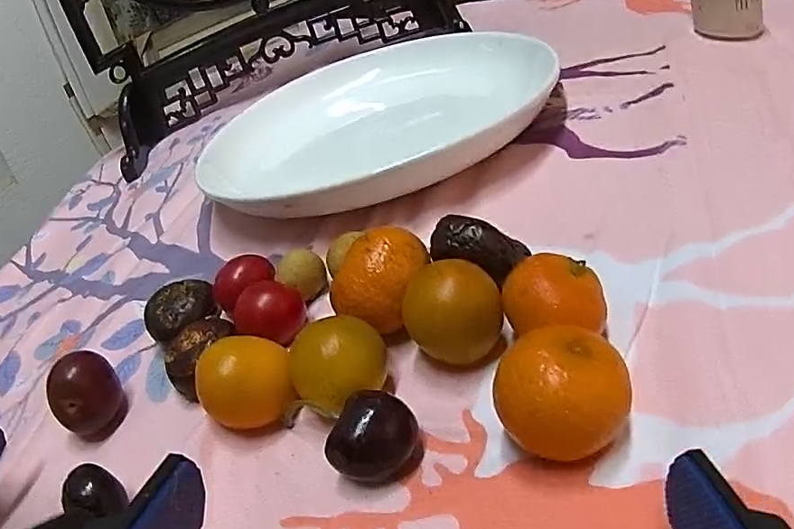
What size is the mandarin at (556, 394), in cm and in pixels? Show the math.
Real size ~ 4.1 cm
Edge pixels: (491, 394), (632, 394)
Size in pixels = 632 - 491 = 141 px
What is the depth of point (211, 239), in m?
0.341
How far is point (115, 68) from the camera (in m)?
0.509
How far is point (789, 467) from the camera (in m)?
0.134
